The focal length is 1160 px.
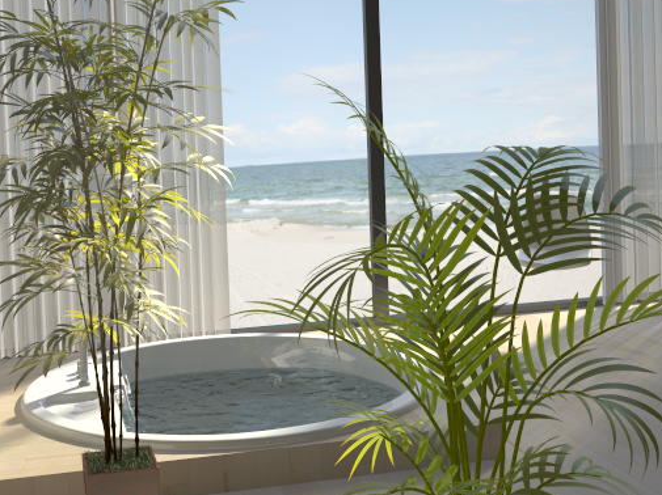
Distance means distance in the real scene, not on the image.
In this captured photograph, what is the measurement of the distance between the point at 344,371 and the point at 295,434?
1.32 meters

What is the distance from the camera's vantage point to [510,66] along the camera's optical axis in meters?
16.5

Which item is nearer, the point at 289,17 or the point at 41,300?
the point at 41,300

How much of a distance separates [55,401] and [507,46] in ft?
42.5

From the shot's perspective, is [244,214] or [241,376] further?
[244,214]

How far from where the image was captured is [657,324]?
6073 millimetres

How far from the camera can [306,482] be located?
12.9 ft

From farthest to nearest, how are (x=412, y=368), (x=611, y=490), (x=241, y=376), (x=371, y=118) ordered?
(x=371, y=118) → (x=241, y=376) → (x=611, y=490) → (x=412, y=368)

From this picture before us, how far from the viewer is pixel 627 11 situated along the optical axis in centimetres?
625

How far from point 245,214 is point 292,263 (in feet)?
3.25

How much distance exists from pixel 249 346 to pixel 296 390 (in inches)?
19.6

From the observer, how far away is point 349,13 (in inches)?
641

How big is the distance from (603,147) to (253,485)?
329cm

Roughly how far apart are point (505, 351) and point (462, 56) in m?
11.4

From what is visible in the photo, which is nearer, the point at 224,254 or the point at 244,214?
the point at 224,254

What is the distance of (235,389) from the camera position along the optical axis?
5.01 meters

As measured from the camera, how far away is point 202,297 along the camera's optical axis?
231 inches

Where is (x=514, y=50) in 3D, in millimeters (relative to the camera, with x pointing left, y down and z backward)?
(-2625, -2816, -16430)

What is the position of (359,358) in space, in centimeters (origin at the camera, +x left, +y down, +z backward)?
(-13, 48, -516)

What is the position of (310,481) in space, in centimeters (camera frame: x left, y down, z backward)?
(7, 76, -392)

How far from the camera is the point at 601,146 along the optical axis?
248 inches

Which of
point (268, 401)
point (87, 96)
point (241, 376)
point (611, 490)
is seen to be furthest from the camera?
point (241, 376)

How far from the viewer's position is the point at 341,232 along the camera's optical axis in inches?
658
